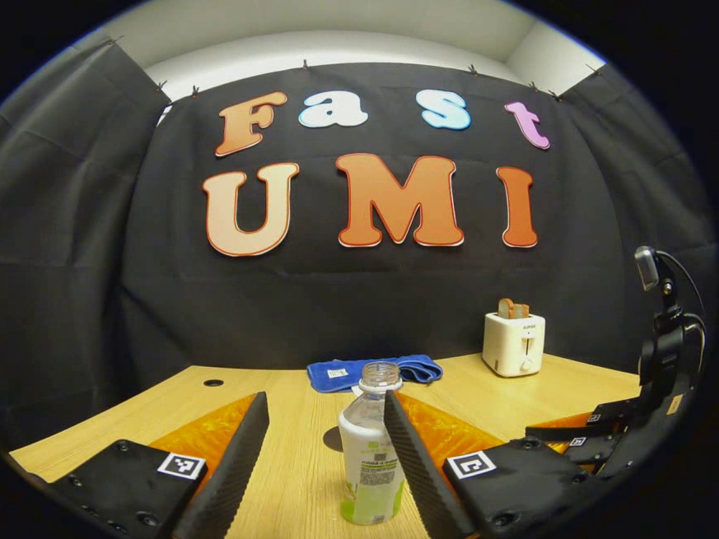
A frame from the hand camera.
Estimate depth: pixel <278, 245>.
That's 0.698 metres.

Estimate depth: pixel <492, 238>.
That's 0.747 metres.

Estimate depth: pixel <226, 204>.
That's 0.709 metres.

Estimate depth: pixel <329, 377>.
That's 0.598 metres.

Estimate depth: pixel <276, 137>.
That's 0.766 metres.

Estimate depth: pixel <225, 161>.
That's 0.745 metres.

